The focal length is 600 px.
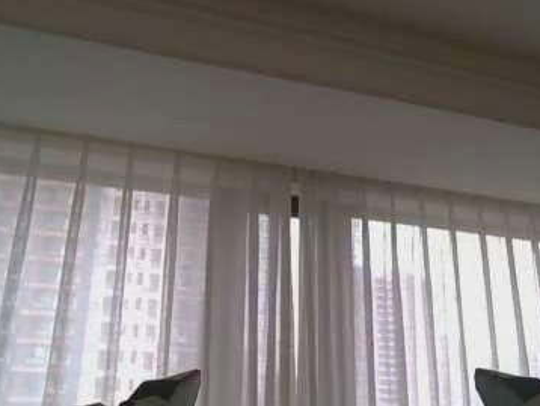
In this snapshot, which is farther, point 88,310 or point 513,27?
point 88,310

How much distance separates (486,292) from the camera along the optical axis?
286.0 centimetres

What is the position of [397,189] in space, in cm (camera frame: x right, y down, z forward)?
(63.5, -6.7, 294.3)

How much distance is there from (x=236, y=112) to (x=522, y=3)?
39.35 inches

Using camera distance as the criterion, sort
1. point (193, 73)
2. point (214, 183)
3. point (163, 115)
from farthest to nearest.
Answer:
point (214, 183) > point (163, 115) > point (193, 73)

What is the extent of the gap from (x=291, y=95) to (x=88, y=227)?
1.012 m

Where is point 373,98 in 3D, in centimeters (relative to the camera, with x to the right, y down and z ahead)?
(34.2, -34.2, 197.3)

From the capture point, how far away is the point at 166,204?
2553 millimetres

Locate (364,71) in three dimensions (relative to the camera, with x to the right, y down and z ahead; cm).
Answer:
(31.2, -43.0, 197.6)

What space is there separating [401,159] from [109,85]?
1170 millimetres

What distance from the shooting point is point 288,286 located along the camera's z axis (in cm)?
259.0

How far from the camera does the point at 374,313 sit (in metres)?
2.668

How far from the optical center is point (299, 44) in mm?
1929

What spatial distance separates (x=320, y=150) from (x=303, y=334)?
2.589 feet

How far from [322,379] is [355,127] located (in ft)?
3.522

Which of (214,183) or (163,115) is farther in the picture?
(214,183)

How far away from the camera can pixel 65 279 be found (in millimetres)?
2322

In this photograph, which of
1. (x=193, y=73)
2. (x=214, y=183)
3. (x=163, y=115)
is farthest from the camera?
(x=214, y=183)

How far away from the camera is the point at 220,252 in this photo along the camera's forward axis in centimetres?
254.9

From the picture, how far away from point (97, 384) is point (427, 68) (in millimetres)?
1651

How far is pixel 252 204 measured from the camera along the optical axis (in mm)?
2673

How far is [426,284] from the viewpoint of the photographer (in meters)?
2.796

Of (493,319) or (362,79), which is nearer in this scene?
(362,79)
